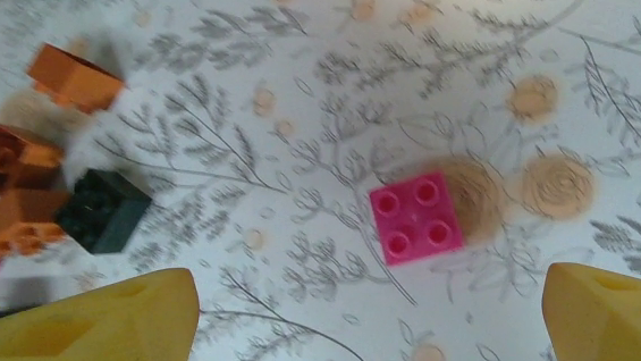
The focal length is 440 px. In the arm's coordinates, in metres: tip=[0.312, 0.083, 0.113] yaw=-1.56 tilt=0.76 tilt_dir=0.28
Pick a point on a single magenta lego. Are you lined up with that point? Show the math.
Single magenta lego: at (415, 217)
Where the gripper would land, going straight down: (428, 268)
Offset right in the image ≈ -0.002 m
Offset up in the image ≈ 0.020 m
Image right, in the arm's axes = (cos(yaw), sin(yaw)) = (cos(-1.56), sin(-1.56)) = (0.011, -1.000)
Image up, in the arm's axes = (-sin(yaw), cos(yaw)) = (1.000, 0.011)
Move = offset right × image right + offset up × image up = -0.002 × (0.011, -1.000) + 0.020 × (1.000, 0.011) = (0.020, 0.002) m
Goal = tip + move = (0.312, 0.083) + (0.020, 0.002) = (0.332, 0.085) m
Length of the move = √(0.020² + 0.002²) = 0.02010 m
Lined up (within 0.02 m)? 0.02010 ≥ 0.02, so no
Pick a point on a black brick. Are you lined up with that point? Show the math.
Black brick: at (102, 209)
Where the gripper would land, going straight down: (428, 268)
Offset right in the image ≈ -0.150 m
Offset up in the image ≈ 0.029 m
Image right, in the arm's axes = (cos(yaw), sin(yaw)) = (cos(-1.56), sin(-1.56)) = (0.011, -1.000)
Image up, in the arm's axes = (-sin(yaw), cos(yaw)) = (1.000, 0.011)
Move = offset right × image right + offset up × image up = -0.150 × (0.011, -1.000) + 0.029 × (1.000, 0.011) = (0.027, 0.150) m
Goal = tip + move = (0.312, 0.083) + (0.027, 0.150) = (0.339, 0.233) m
Length of the move = √(0.027² + 0.150²) = 0.152 m
Lined up (within 0.02 m)? 0.152 ≥ 0.02, so no
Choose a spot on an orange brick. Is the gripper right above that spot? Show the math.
Orange brick: at (76, 77)
Where the gripper would land, going straight down: (428, 268)
Offset right in the image ≈ -0.169 m
Offset up in the image ≈ 0.095 m
Image right, in the arm's axes = (cos(yaw), sin(yaw)) = (cos(-1.56), sin(-1.56)) = (0.011, -1.000)
Image up, in the arm's axes = (-sin(yaw), cos(yaw)) = (1.000, 0.011)
Move = offset right × image right + offset up × image up = -0.169 × (0.011, -1.000) + 0.095 × (1.000, 0.011) = (0.093, 0.170) m
Goal = tip + move = (0.312, 0.083) + (0.093, 0.170) = (0.405, 0.253) m
Length of the move = √(0.093² + 0.170²) = 0.194 m
Lined up (within 0.02 m)? 0.194 ≥ 0.02, so no
